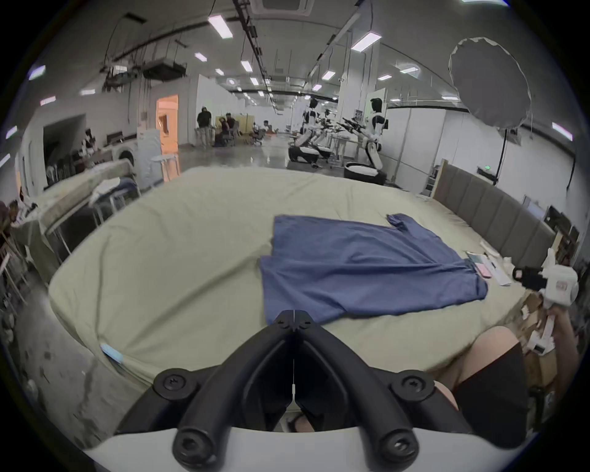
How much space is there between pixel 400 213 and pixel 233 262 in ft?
2.532

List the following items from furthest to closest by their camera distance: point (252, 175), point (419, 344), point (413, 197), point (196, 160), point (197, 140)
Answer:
point (197, 140), point (196, 160), point (413, 197), point (252, 175), point (419, 344)

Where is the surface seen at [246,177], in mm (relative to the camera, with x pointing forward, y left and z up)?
(883, 264, 322)

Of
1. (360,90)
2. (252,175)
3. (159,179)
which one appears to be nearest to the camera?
(252,175)

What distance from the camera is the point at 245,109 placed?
20.503 feet

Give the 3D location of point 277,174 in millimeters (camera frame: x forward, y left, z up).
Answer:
(984, 102, 368)

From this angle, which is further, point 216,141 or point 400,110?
point 216,141

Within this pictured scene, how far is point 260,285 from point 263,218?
25.8 cm

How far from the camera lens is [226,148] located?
17.432 feet

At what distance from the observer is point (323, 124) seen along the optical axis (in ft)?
11.442

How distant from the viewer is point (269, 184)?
0.802m

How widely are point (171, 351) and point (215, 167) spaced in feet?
3.763

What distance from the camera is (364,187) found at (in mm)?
1019

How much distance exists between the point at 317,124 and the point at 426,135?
2.350 meters

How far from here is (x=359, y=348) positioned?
8.60 inches

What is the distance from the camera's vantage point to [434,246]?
1.643 ft

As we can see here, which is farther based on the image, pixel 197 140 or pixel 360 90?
pixel 197 140

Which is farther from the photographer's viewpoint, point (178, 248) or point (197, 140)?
point (197, 140)

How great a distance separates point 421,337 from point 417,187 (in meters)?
3.370

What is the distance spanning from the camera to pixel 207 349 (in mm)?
187

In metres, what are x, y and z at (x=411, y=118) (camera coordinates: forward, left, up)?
(2.520, -2.382, 2.445)

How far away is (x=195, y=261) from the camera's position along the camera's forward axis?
0.325 m

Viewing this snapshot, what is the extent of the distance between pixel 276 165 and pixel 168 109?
20.055 ft
